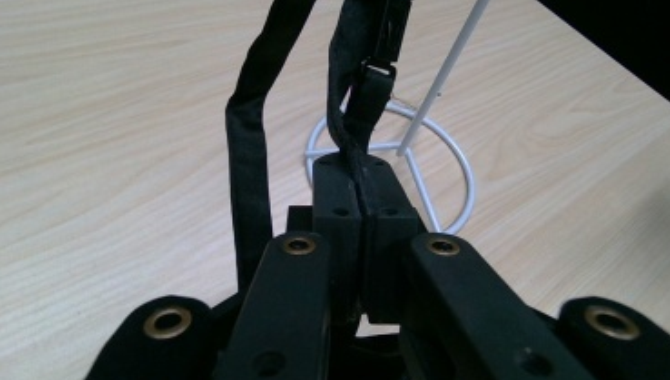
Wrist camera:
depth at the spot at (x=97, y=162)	26.5 centimetres
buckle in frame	Yes
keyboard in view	No
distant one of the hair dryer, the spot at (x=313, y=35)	Not in frame
